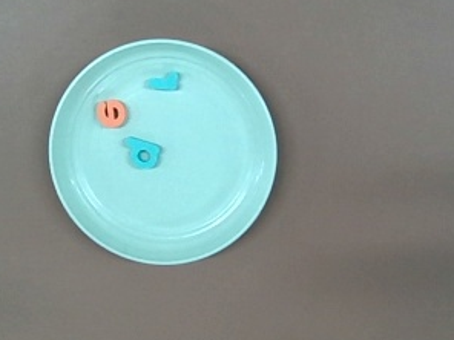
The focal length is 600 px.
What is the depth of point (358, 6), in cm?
51.7
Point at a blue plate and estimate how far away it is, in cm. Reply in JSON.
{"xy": [171, 202], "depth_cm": 54.7}
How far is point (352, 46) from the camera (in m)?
0.524
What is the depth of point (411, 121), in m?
0.536
